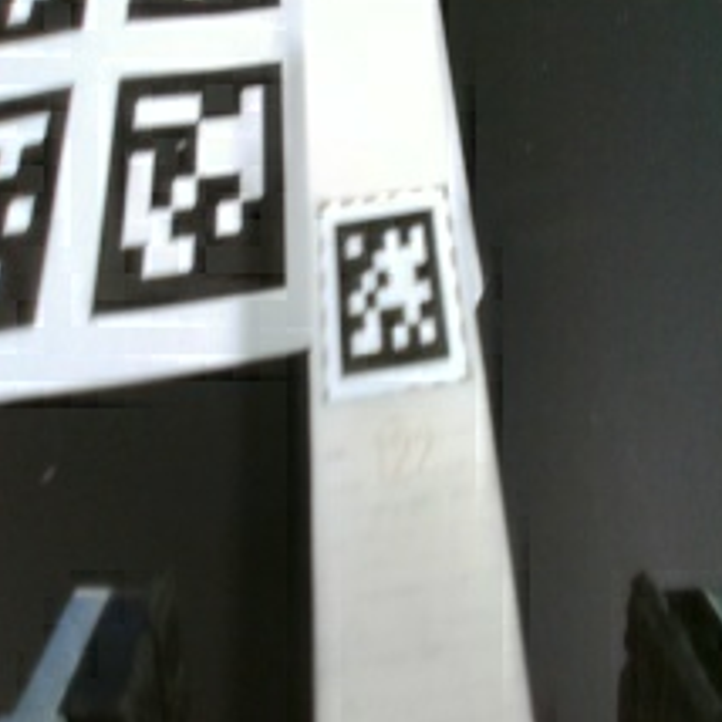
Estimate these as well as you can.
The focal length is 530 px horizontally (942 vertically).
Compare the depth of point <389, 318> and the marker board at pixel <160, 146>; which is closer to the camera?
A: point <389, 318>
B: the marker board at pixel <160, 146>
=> A
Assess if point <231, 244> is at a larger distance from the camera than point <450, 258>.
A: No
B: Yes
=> B
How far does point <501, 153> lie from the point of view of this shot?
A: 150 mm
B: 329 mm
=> A
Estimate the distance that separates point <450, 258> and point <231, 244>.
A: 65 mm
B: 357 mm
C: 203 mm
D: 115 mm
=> A
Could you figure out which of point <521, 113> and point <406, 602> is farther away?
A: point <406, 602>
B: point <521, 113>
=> B
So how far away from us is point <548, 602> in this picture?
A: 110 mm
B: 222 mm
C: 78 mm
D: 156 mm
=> A
